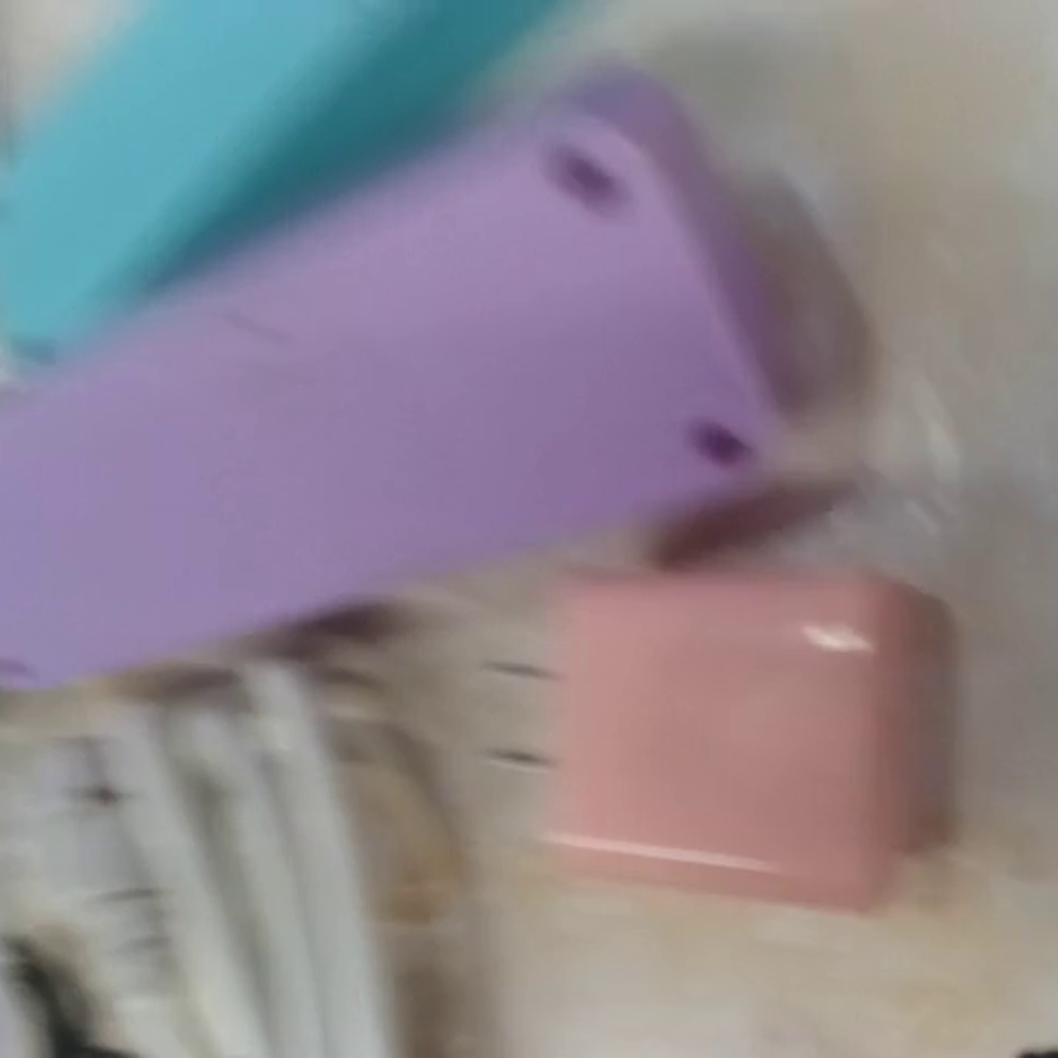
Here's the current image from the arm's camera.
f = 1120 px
The purple strip near 355,441 stays where it is. Does the pink plug need to be moved left or right to reach it? Left.
Quick one: in the image, is the pink plug right of the teal strip near 201,155 or left of it? Right.
in the photo, does the purple strip near 355,441 have to go down or up to get to the teal strip near 201,155? Up.
